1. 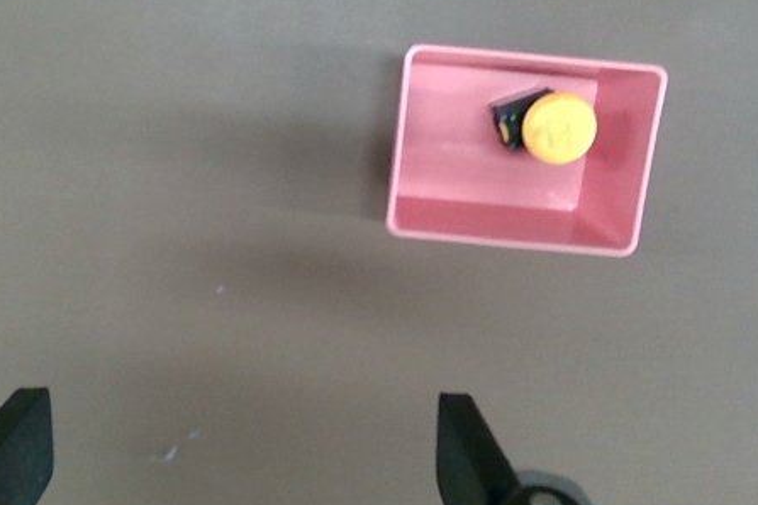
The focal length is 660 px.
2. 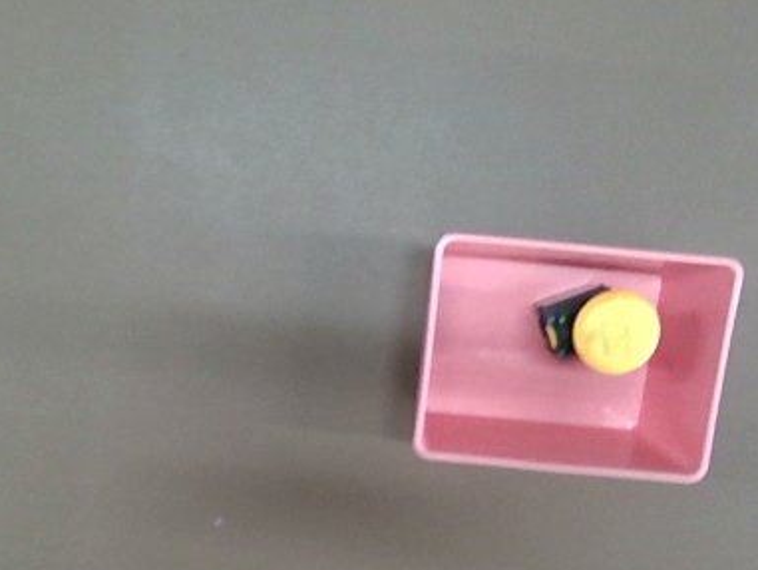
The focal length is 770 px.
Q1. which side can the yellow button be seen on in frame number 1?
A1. right

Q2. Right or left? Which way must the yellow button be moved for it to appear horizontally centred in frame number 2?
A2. left

